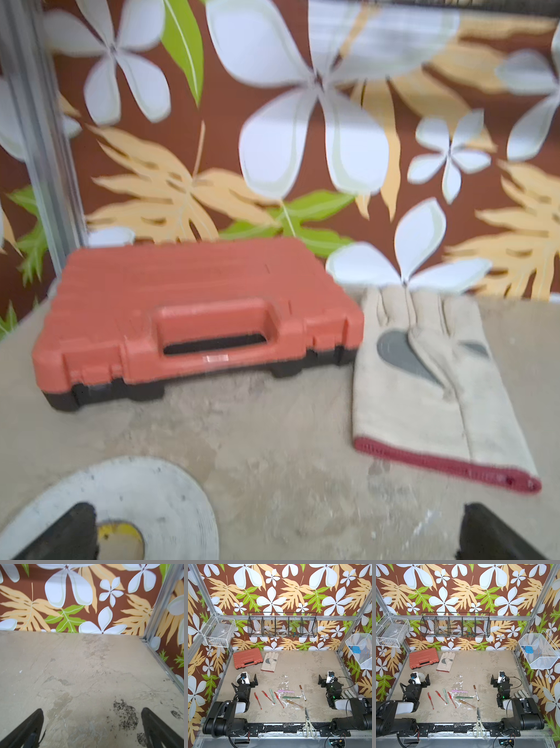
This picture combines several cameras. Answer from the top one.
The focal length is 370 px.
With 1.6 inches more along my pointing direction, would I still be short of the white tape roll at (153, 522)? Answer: Yep.
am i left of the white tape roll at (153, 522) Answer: Nope.
